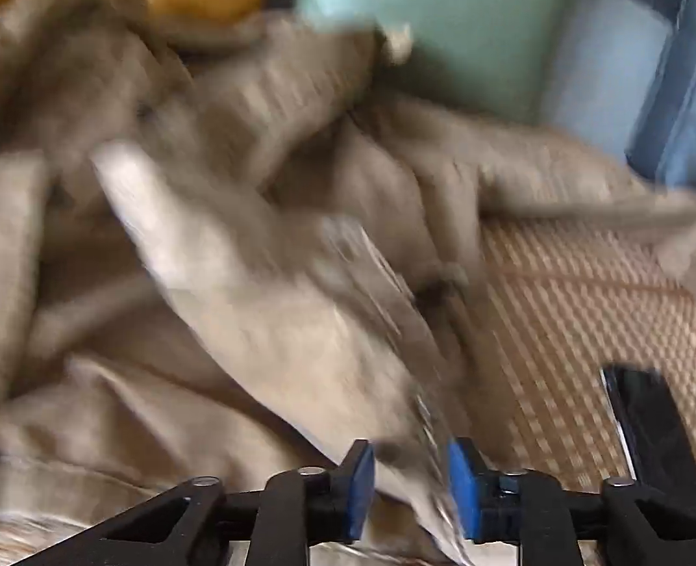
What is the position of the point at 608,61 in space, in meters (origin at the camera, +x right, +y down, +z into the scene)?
(0.435, -0.407, 0.696)

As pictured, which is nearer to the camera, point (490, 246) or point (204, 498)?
point (204, 498)

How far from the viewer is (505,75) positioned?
61.6cm

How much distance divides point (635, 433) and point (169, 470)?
1.038ft

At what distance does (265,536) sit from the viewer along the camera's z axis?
7.3 centimetres

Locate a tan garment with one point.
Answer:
(148, 257)

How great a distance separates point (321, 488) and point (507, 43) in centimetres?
65.6

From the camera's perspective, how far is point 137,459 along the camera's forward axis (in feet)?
0.651

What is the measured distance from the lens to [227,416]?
0.224m

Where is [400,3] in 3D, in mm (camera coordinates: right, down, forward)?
(53, -352, 531)

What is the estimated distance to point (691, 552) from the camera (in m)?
0.053

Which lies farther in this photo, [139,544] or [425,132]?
[425,132]

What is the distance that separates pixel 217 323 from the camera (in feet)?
0.707

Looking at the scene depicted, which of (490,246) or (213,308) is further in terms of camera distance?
(490,246)

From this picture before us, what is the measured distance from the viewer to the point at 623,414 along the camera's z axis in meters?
0.317

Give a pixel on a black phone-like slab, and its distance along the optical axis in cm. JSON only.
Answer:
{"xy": [652, 419], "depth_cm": 31.7}

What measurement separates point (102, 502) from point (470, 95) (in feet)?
2.084

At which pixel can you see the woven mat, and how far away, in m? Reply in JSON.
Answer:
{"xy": [603, 309], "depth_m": 0.420}

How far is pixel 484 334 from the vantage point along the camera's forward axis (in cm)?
35.9

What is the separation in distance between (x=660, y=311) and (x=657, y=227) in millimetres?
141
